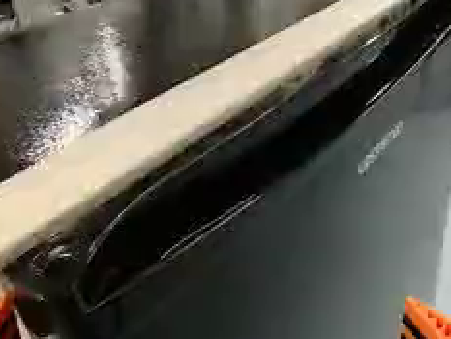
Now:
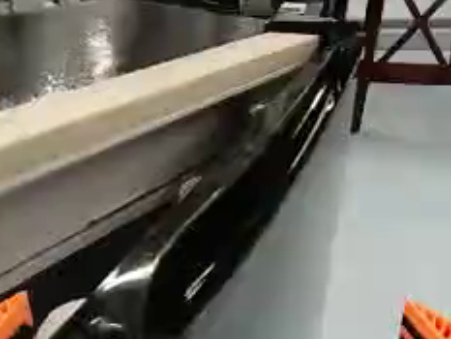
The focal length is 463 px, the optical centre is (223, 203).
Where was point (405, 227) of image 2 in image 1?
out of view
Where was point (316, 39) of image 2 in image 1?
out of view
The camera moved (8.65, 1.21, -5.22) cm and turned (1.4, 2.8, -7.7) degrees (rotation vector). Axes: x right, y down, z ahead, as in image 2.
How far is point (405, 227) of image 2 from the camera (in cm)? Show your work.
In image 1: out of view, so can't triangulate
Depth by eye ≈ 157.0 cm
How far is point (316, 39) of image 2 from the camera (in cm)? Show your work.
In image 1: out of view, so can't triangulate
Depth by eye ≈ 48.4 cm
